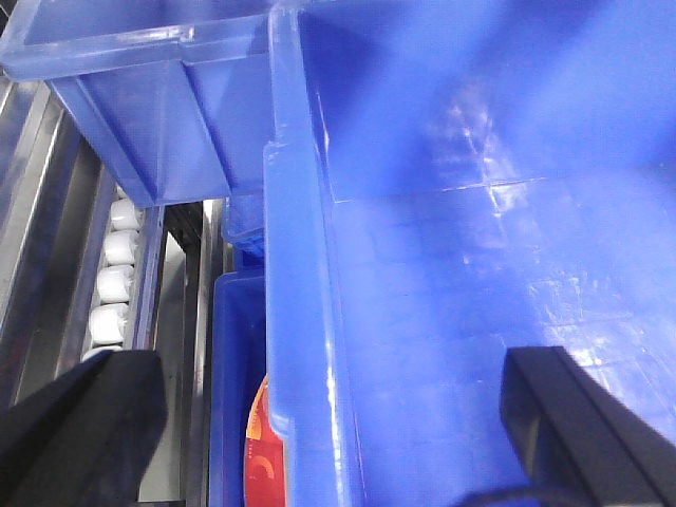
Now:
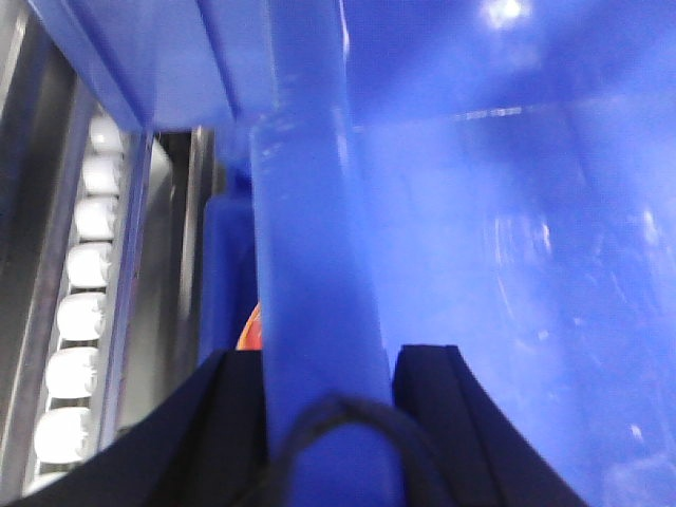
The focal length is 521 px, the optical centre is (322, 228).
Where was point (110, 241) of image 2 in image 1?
[126, 302]
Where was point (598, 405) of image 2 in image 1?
hidden
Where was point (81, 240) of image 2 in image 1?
[102, 303]
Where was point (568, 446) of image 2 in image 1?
hidden
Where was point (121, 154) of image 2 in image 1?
[137, 230]
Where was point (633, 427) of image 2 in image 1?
hidden
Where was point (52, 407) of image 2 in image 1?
hidden
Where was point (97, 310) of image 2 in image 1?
hidden
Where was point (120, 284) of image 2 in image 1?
[135, 339]
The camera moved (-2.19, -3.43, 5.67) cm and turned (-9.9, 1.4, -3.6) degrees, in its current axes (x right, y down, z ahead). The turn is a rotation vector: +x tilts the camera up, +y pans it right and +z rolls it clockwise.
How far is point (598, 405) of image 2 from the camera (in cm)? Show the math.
Same point in image 1: hidden, so can't triangulate
Depth by eye ≈ 25.0 cm
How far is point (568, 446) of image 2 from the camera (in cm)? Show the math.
Same point in image 1: hidden, so can't triangulate
Depth by eye ≈ 24.4 cm
